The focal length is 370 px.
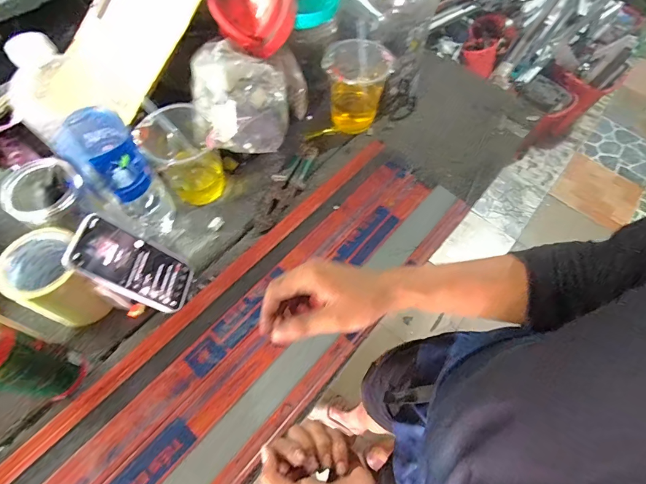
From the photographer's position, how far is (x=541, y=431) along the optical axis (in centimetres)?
23.6

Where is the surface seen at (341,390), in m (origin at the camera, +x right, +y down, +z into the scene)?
(0.066, 0.544, 1.339)

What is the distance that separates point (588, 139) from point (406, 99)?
2142mm

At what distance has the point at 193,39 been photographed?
675 millimetres

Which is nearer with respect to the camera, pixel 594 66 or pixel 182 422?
pixel 182 422

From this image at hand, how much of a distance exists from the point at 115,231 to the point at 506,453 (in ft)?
1.614

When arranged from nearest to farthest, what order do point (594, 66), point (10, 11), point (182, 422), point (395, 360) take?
point (182, 422) < point (395, 360) < point (10, 11) < point (594, 66)

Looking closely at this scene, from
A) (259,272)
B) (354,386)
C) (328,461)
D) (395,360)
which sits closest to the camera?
(328,461)

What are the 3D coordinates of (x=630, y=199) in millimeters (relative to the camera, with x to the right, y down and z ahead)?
(1746, -242, 2069)

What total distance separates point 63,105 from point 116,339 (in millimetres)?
446

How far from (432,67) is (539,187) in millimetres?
1681

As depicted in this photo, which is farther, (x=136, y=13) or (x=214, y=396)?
(x=136, y=13)

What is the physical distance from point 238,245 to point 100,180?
0.708 feet

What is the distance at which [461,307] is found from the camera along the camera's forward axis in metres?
0.394

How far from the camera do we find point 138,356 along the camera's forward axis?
19.84 inches

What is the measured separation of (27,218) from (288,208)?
0.354 metres

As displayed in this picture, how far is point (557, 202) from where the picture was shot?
2034 mm

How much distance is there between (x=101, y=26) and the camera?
2.086ft

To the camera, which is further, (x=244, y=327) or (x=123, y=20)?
(x=123, y=20)

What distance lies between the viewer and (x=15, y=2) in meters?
0.948

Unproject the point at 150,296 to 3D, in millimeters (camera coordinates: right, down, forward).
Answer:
(-238, 76, 502)

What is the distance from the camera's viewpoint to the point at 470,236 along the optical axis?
72.42 inches

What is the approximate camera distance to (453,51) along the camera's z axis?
1980 mm
